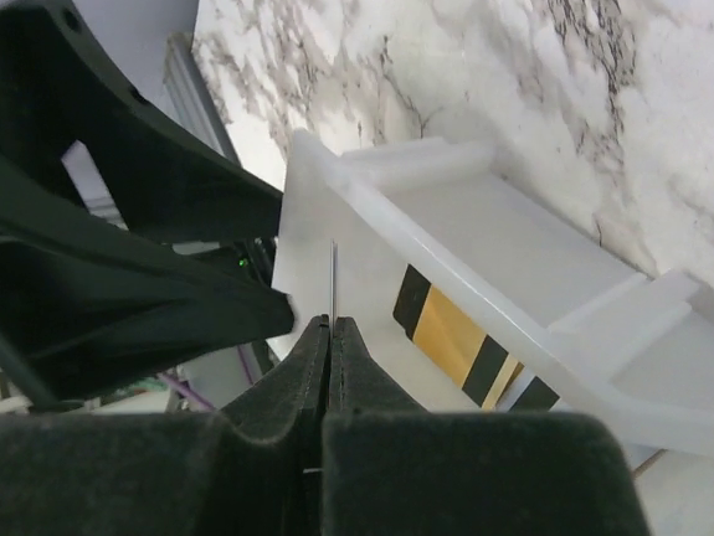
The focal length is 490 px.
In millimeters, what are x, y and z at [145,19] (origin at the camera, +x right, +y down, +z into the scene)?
(-231, -272, 523)

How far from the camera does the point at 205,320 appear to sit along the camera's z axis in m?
0.155

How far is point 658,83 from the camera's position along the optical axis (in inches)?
6.12

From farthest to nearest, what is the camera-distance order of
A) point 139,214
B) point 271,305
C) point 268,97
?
point 268,97, point 139,214, point 271,305

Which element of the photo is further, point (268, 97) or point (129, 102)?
point (268, 97)

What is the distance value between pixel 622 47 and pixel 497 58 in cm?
5.3

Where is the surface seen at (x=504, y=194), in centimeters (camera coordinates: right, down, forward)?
(6.1, -3.1, 20.2)

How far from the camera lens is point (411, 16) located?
23.8cm

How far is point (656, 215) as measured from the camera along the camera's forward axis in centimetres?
16.5

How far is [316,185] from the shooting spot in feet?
0.616

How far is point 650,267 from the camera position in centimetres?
17.1

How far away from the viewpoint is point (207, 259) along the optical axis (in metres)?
0.462

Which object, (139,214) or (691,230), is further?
(139,214)

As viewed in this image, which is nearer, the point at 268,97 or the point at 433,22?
the point at 433,22

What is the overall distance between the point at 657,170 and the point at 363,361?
12.7cm

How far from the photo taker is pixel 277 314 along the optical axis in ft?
0.522

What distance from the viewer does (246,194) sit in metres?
0.203

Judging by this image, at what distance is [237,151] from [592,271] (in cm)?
36.8

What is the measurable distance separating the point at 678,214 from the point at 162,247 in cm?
16.6

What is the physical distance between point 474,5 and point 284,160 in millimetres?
211

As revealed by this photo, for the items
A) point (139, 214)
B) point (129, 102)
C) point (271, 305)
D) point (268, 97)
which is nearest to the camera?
point (271, 305)

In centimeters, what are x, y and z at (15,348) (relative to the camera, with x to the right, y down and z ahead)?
(-9.7, 2.3, 13.6)

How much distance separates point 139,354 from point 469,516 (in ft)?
0.505
